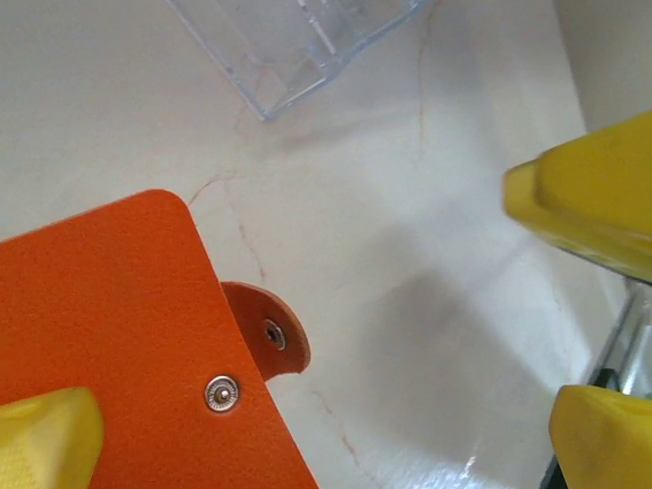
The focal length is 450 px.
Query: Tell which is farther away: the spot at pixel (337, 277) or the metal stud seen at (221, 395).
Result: the spot at pixel (337, 277)
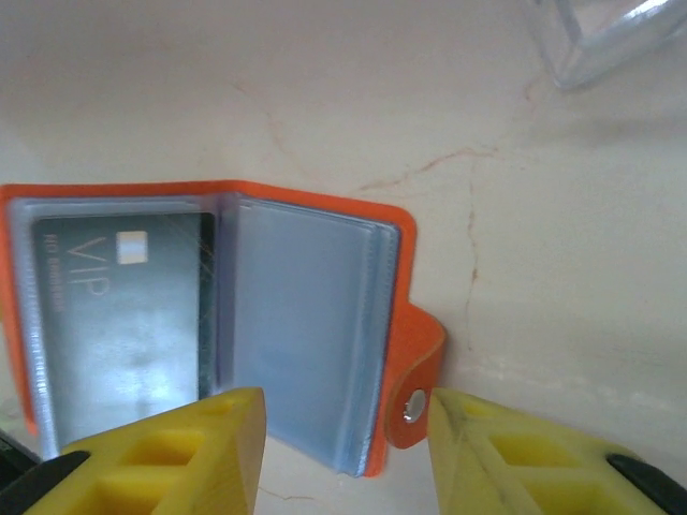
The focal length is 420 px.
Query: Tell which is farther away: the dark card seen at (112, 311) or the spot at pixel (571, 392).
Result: the dark card seen at (112, 311)
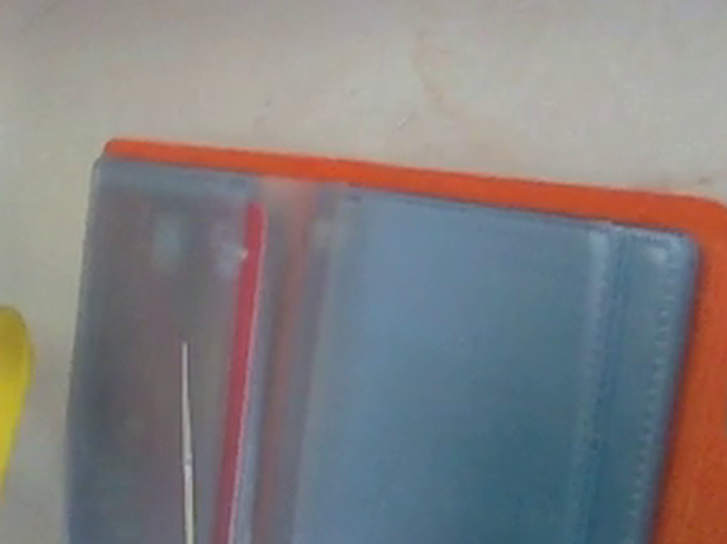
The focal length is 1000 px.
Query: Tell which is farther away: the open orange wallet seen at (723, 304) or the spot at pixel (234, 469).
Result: the spot at pixel (234, 469)
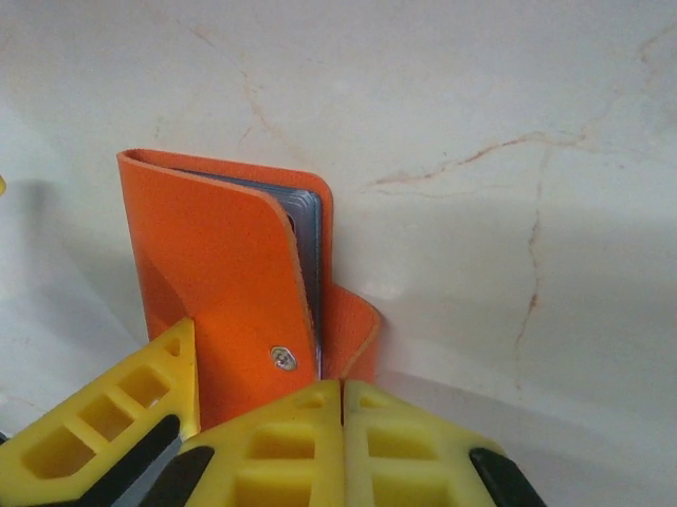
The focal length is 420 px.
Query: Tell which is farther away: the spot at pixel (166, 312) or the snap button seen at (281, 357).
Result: the spot at pixel (166, 312)
